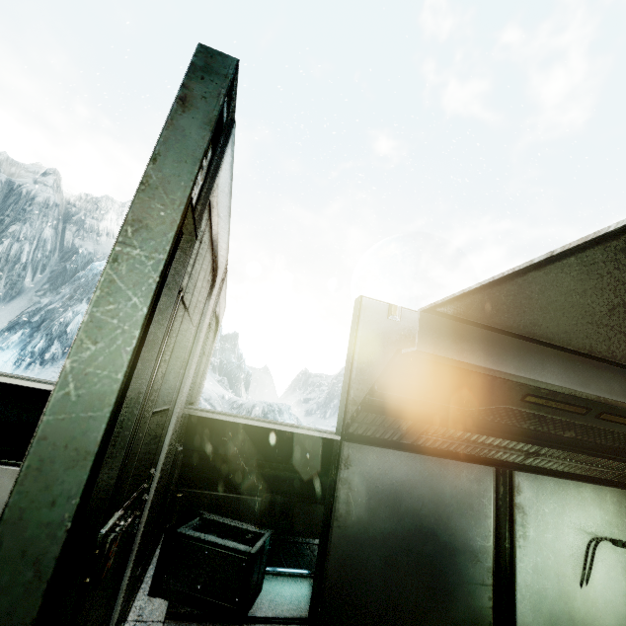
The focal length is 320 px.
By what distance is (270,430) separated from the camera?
3511mm

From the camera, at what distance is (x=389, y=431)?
2.65 m

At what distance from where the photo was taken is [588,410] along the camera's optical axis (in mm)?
2508

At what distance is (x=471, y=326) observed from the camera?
208cm

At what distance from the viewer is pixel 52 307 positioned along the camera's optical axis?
2709 centimetres

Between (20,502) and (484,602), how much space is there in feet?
11.7

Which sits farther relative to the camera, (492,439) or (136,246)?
(492,439)

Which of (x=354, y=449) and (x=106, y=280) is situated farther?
(x=354, y=449)

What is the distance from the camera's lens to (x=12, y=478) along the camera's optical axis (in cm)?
345

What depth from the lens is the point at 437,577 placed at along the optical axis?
2657 mm

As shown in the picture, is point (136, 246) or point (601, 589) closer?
point (136, 246)

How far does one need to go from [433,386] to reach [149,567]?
9.58 ft

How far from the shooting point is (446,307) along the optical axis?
1.87 meters

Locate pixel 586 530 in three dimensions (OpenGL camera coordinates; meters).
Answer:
(2.74, -2.18, -3.16)

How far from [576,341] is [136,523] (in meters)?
2.85

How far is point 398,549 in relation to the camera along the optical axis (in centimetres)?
262

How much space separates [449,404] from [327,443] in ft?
5.75

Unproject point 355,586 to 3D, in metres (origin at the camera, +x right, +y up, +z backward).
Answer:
(0.34, -2.13, -2.47)

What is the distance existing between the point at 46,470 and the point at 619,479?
15.6 ft

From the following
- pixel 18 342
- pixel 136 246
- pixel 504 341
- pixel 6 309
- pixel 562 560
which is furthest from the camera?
pixel 6 309

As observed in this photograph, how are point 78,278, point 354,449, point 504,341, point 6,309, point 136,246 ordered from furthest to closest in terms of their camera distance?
point 78,278
point 6,309
point 354,449
point 504,341
point 136,246

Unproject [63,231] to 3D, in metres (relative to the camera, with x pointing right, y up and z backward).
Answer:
(-28.33, 9.24, -35.98)

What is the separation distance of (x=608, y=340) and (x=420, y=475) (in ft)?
5.88
